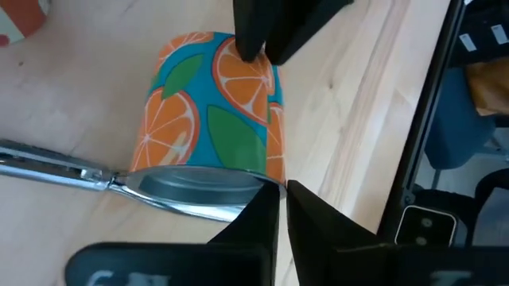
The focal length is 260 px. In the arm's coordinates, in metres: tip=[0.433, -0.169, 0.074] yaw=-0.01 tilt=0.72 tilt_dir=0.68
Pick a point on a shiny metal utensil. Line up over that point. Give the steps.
Shiny metal utensil: pixel (29, 162)
Where the gripper would land: (244, 186)
Gap right in the picture ≈ -0.091 m
Gap up in the picture ≈ 0.012 m
Picture right, in the arm's axes = (cos(yaw), sin(yaw)) = (cos(-0.01), sin(-0.01)) = (1.000, -0.010)
Picture up, in the arm's axes = (-sin(yaw), cos(yaw)) = (0.010, 1.000)
Move = gap right · picture right + gap up · picture up = -0.091 · (1.000, -0.010) + 0.012 · (0.010, 1.000) = (-0.091, 0.013) m
New position = tip + move = (0.433, -0.169) + (-0.091, 0.013) = (0.342, -0.156) m
Distance to move = √((-0.091)² + 0.013²) = 0.092 m
Lined up to begin with (within 0.02 m)? 0.092 ≥ 0.02, so no
